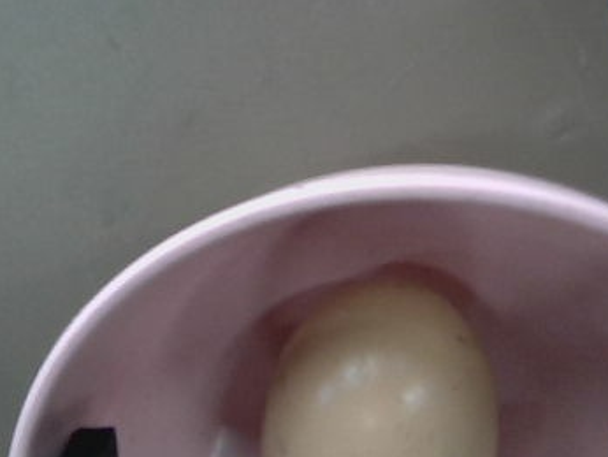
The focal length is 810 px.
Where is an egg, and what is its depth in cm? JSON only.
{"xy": [382, 401], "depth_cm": 13.7}
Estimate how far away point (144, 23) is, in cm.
16.4
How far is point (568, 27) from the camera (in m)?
0.150
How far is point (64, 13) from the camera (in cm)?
16.7
